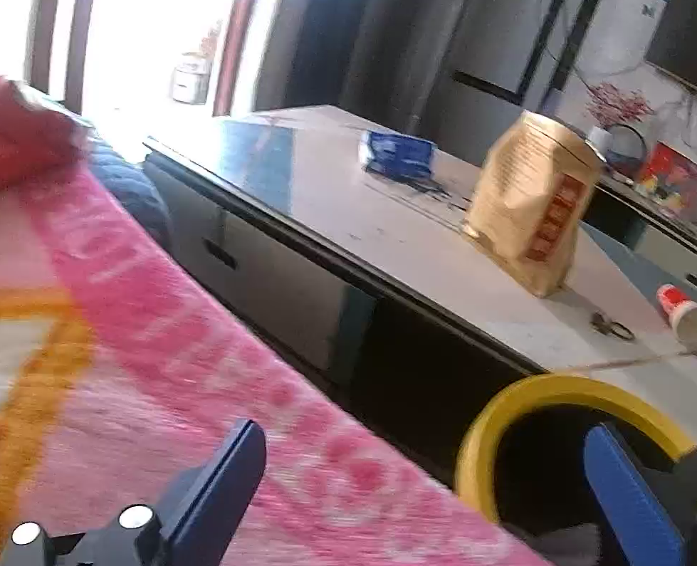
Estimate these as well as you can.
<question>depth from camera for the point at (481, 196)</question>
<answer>70.7 cm</answer>
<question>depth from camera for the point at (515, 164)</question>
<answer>63.9 cm</answer>
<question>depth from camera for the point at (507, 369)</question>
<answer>52.1 cm</answer>
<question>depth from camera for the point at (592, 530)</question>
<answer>34.4 cm</answer>
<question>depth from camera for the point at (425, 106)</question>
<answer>204.3 cm</answer>
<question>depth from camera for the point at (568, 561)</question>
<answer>34.0 cm</answer>
